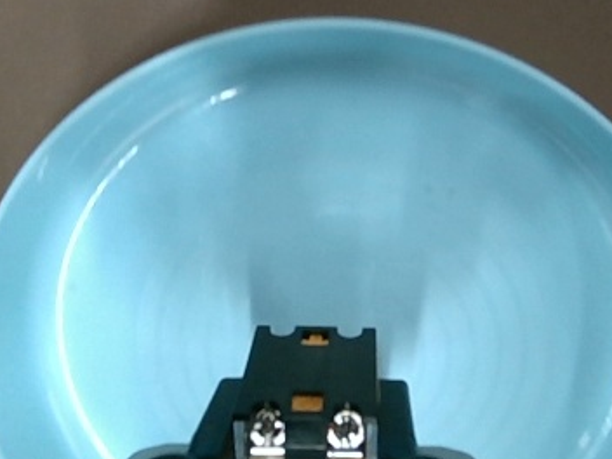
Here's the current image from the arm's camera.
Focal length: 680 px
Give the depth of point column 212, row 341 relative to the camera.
Approx. 7 in.
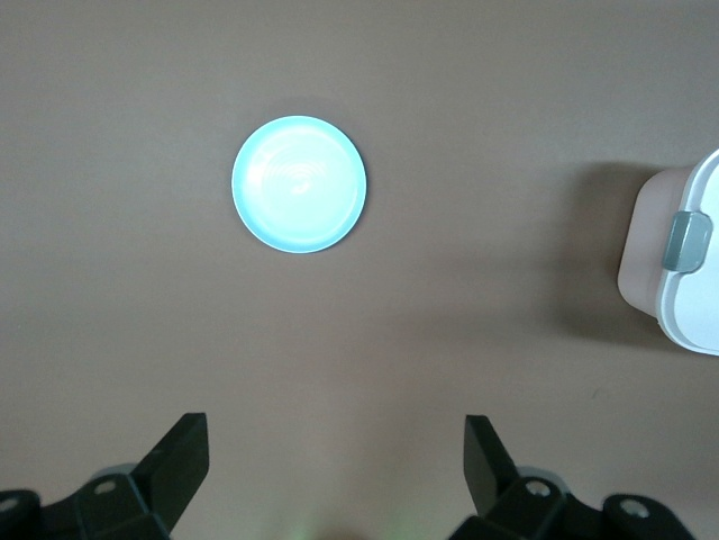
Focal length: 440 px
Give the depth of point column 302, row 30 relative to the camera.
Approx. 23 in.
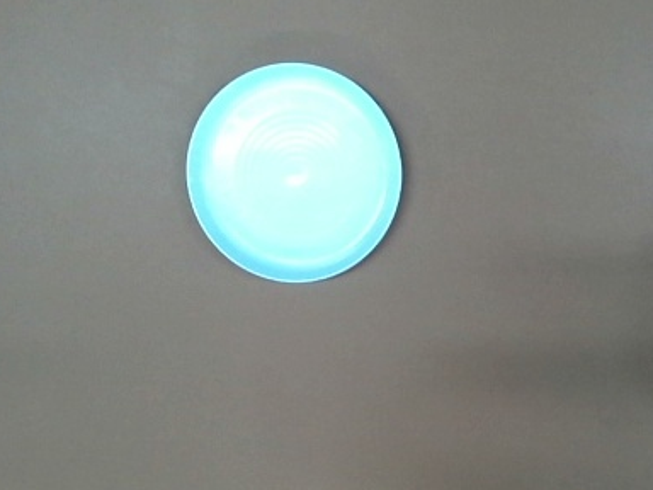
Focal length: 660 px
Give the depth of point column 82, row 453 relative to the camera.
Approx. 25 in.
